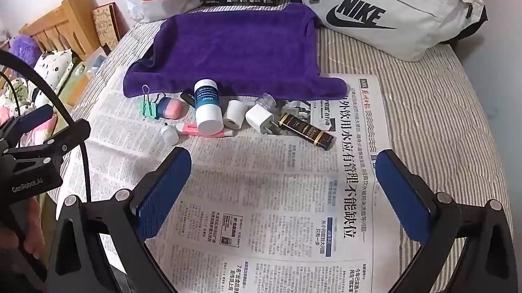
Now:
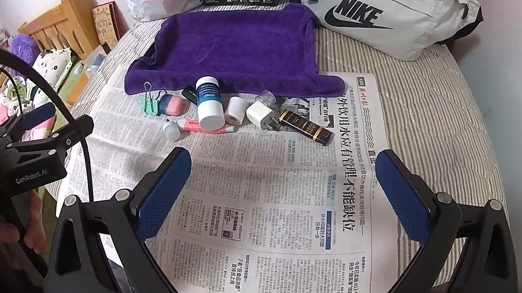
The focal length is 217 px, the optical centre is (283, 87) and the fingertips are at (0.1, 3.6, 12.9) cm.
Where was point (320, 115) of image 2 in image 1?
[321, 118]
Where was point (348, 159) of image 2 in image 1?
[349, 164]
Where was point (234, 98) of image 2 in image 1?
[233, 101]
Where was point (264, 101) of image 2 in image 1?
[264, 104]
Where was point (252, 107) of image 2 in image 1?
[251, 111]
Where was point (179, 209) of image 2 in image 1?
[177, 214]
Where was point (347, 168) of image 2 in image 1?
[348, 173]
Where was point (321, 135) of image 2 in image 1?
[322, 139]
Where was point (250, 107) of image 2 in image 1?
[249, 111]
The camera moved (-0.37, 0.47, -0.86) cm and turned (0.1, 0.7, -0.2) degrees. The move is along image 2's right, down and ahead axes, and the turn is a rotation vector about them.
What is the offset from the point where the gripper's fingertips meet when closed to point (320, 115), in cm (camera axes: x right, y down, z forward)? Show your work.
Same point in image 1: (321, 118)
Lens distortion: small
With the camera's turn undone = (321, 118) rotated by (-0.1, -0.7, 0.2) degrees = (318, 118)
Shift in y = 118 − 115 = 3 px, too small to triangulate
Estimated depth ≈ 32.2 cm
Right of the camera = (x − centre x) × depth ÷ focal length = (320 − 283) × 32.2 ÷ 217 = 5.5 cm
Down from the camera = (y − centre y) × depth ÷ focal length = (115 − 87) × 32.2 ÷ 217 = 4.2 cm
Offset = (right, down, depth) − fingertips = (5.5, 4.2, 32.2) − (0.1, 3.6, 12.9) = (5.4, 0.6, 19.3) cm
Between the fingers? no
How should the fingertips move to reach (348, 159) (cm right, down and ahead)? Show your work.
Same point in image 1: (349, 164)
Lens distortion: small
With the camera's turn undone = (349, 164) rotated by (-0.1, -0.7, 0.2) degrees = (346, 164)
Shift in y = 164 − 159 = 5 px, too small to triangulate
Estimated depth ≈ 26.8 cm
Right of the camera ≈ 8.5 cm
Down from the camera ≈ 9.5 cm
Offset = (right, down, depth) − fingertips = (8.5, 9.5, 26.8) − (0.1, 3.6, 12.9) = (8.4, 5.9, 13.9) cm
Between the fingers? no
